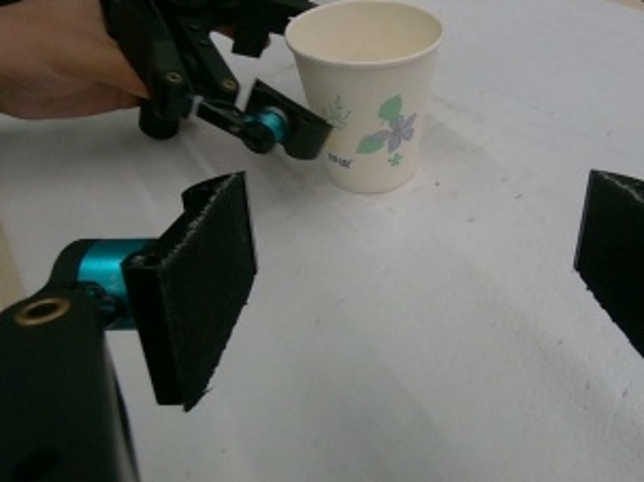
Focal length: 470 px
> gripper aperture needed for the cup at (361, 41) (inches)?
2.3
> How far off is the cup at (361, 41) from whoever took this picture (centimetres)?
24.4
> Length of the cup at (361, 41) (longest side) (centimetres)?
9.5
